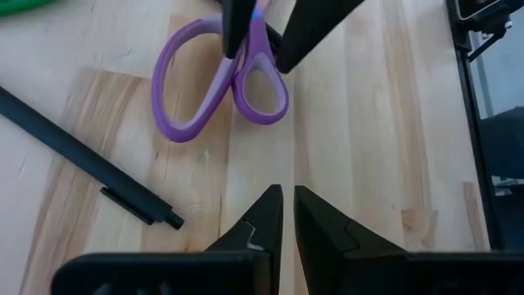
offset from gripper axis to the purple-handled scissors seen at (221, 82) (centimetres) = left: 3 and up: 4
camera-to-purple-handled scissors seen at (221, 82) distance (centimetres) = 14
